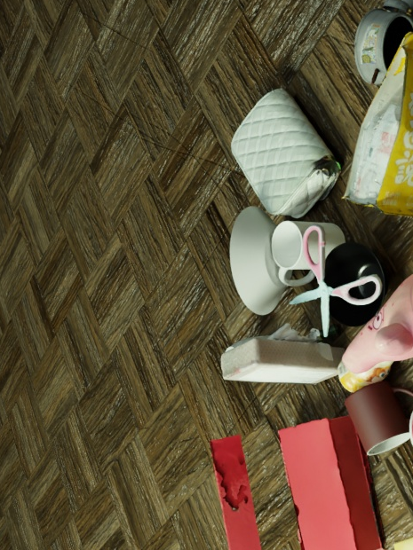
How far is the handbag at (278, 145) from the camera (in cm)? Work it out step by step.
Endpoints: (249, 110), (316, 204)
True size ≈ 18.6 cm
Size in pixels = √((316 - 249)² + (204 - 110)²) = 115 px
Focal length ≈ 810 px
Depth = focal length × true size / size in pixels = 810 × 18.6 / 115 = 131.0 cm
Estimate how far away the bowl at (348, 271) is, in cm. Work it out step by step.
Endpoints: (352, 241), (352, 326)
True size ≈ 12.7 cm
Size in pixels = 326 - 241 = 85 px
Depth = focal length × true size / size in pixels = 810 × 12.7 / 85 = 121.0 cm
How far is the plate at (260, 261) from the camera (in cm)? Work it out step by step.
Endpoints: (244, 208), (266, 314)
True size ≈ 17.3 cm
Size in pixels = √((266 - 244)² + (314 - 208)²) = 108 px
Depth = focal length × true size / size in pixels = 810 × 17.3 / 108 = 129.8 cm
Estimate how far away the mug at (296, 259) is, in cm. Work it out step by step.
Endpoints: (270, 240), (346, 240)
True size ≈ 11.8 cm
Size in pixels = 346 - 270 = 76 px
Depth = focal length × true size / size in pixels = 810 × 11.8 / 76 = 125.8 cm
